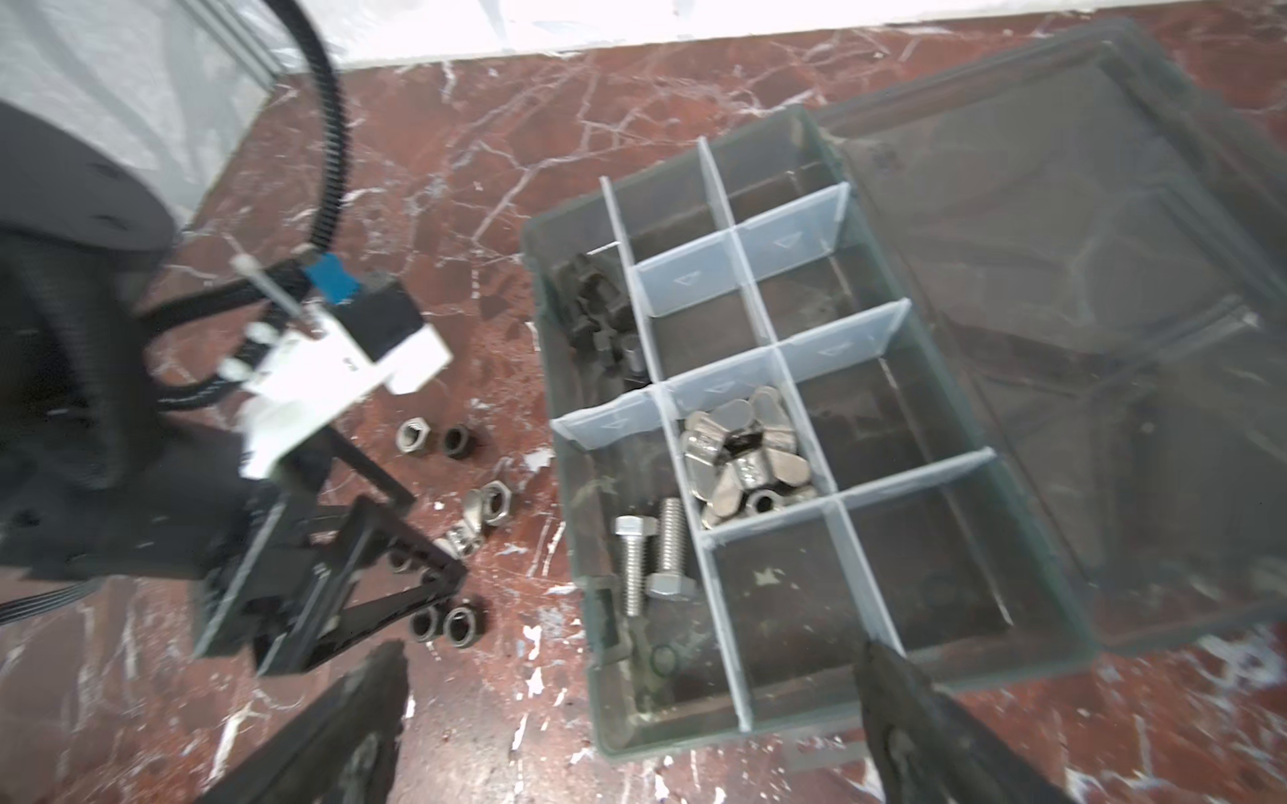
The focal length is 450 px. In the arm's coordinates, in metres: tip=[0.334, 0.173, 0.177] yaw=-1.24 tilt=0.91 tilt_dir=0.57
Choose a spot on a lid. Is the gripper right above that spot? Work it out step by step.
Lid: pixel (1080, 313)
Where the gripper would land: (713, 630)
Gap right in the image: about 0.208 m
Gap up in the image: about 0.146 m
Image right, in the arm's axes = (cos(yaw), sin(yaw)) = (cos(-1.24), sin(-1.24)) = (0.325, -0.946)
Image up, in the arm's axes = (-sin(yaw), cos(yaw)) = (0.946, 0.325)
Move = gap right * image right + gap up * image up = 0.208 * (0.325, -0.946) + 0.146 * (0.946, 0.325) = (0.206, -0.149) m
Target = tip + move = (0.334, 0.173) + (0.206, -0.149) = (0.540, 0.024) m
Length of the move = sqrt(0.206^2 + (-0.149)^2) = 0.254 m
Lined up (within 0.02 m)? 0.254 >= 0.02, so no
